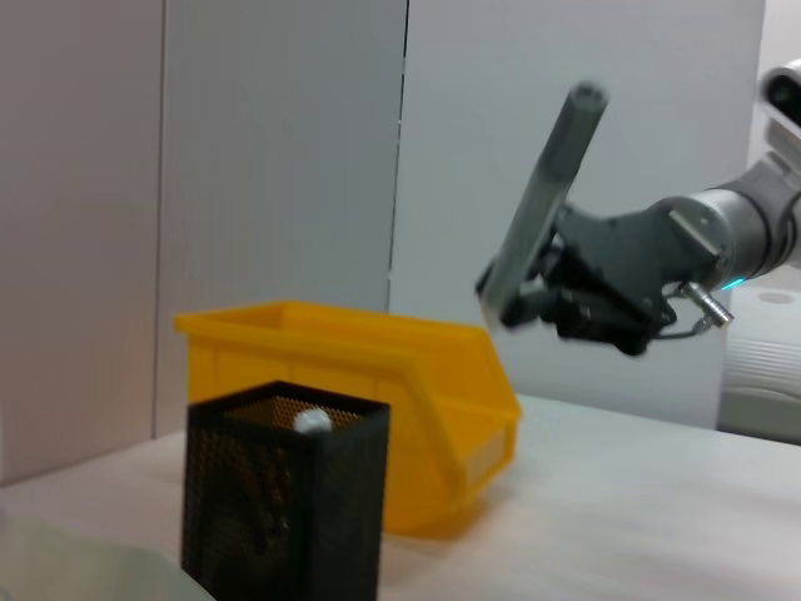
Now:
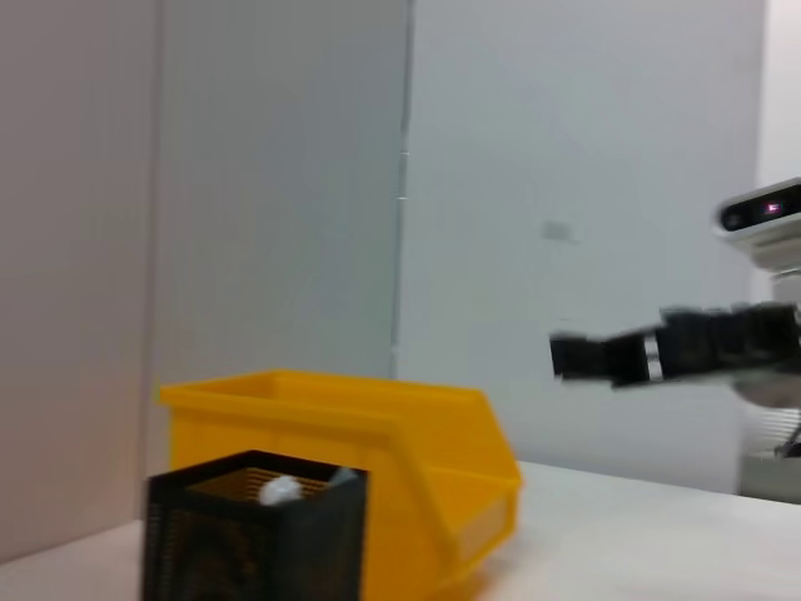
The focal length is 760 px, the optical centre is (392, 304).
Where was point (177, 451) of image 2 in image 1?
[196, 377]
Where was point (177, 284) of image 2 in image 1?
[190, 214]
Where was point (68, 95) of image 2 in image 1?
[87, 21]
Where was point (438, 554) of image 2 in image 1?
[447, 480]
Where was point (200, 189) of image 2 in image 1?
[213, 119]
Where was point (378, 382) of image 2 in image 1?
[387, 317]
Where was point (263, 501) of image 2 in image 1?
[298, 429]
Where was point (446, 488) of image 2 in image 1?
[450, 419]
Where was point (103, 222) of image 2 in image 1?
[120, 151]
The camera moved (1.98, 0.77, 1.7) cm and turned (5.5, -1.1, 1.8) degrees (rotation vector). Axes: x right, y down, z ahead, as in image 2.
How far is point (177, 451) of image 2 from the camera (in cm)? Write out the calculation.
Same point in image 1: (196, 377)
Lens distortion: small
Without the rotation = (196, 377) rotated by (-5.5, 1.1, -1.8) degrees = (212, 457)
Disparity in x = 212 - 177 = 35 px
Pixels from centre = 212 - 392 = -180 px
Depth = (focal length * move right - pixels from centre * move ahead) / disparity = (760 * 1.98 - (-180) * 1.7) / 35 = (1504.8 - (-306)) / 35 = 1810.8 / 35 = 51.7 cm
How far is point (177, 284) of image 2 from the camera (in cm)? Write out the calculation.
Same point in image 1: (190, 214)
Lens distortion: small
Without the rotation = (190, 214) rotated by (-5.5, 1.1, -1.8) degrees = (205, 294)
Disparity in x = 205 - 177 = 28 px
Pixels from centre = 205 - 392 = -187 px
Depth = (focal length * move right - pixels from centre * move ahead) / disparity = (760 * 1.98 - (-187) * 1.7) / 28 = (1504.8 - (-317.9)) / 28 = 1822.7 / 28 = 65.1 cm
